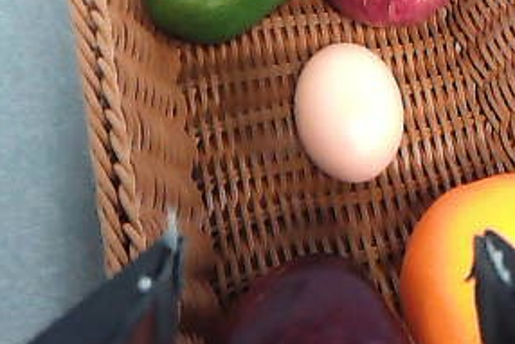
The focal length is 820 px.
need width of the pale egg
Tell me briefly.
Around 4.2 cm, I'd say.
